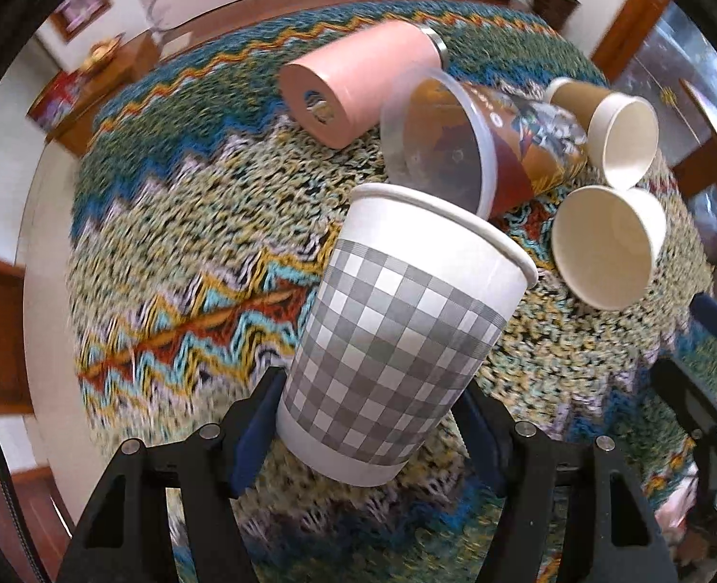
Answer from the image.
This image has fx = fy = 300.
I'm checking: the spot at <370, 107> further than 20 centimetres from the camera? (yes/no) no
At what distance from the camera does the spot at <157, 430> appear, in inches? about 5.6 inches
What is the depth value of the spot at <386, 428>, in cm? about 8.0 centimetres
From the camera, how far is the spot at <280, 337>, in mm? about 153 millimetres
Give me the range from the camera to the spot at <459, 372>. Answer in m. about 0.078 metres
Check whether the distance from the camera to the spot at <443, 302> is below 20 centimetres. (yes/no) yes
